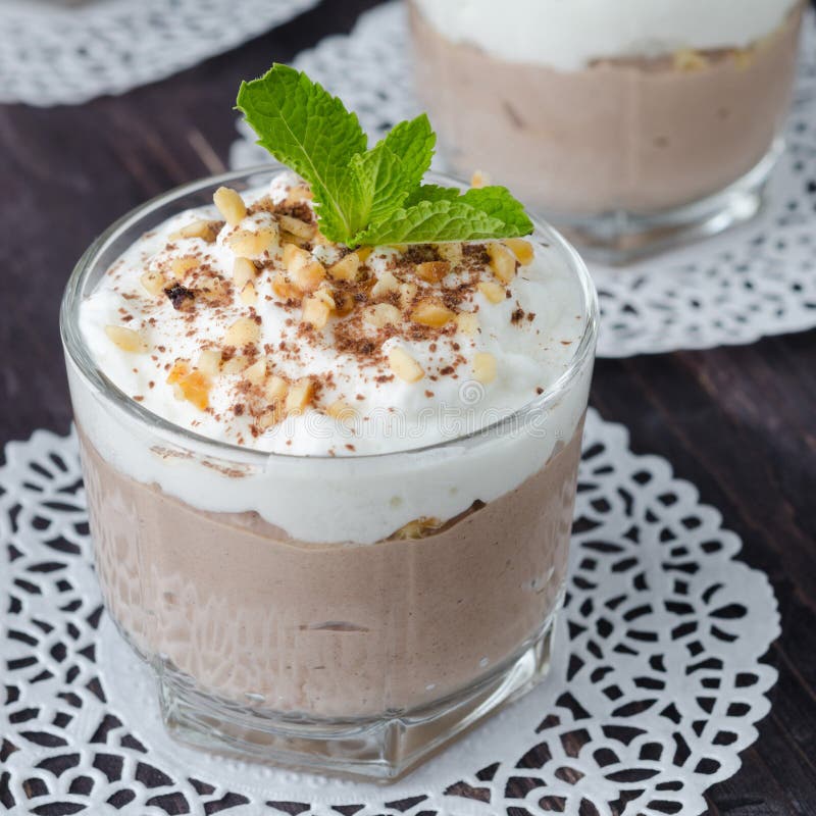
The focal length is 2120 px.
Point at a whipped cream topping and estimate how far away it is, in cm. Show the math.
Position in the image: (334, 369)
Edge pixels: (68, 365), (587, 386)
Apparent size = √((587 − 68)² + (386 − 365)²) = 519 px
True size ≈ 8.1 cm
Depth = focal length × true size / apparent size = 2120 × 8.1 / 519 = 33.1 cm
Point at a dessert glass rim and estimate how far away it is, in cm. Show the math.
Position in the image: (259, 455)
Edge pixels: (59, 324), (594, 349)
Apparent size = √((594 − 59)² + (349 − 324)²) = 536 px
True size ≈ 8.5 cm
Depth = focal length × true size / apparent size = 2120 × 8.5 / 536 = 33.6 cm
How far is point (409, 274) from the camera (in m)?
0.345
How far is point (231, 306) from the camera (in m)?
0.339
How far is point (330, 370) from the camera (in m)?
0.326
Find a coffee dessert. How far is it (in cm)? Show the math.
Position in the image: (334, 456)
Edge pixels: (288, 94), (354, 767)
Apparent size = √((354 − 288)² + (767 − 94)²) = 676 px
True size ≈ 10.8 cm
Depth = focal length × true size / apparent size = 2120 × 10.8 / 676 = 33.9 cm
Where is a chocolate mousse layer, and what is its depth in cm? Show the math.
Position in the image: (329, 595)
Edge pixels: (105, 595), (558, 595)
Apparent size = 558 − 105 = 453 px
True size ≈ 7.3 cm
Depth = focal length × true size / apparent size = 2120 × 7.3 / 453 = 34.2 cm
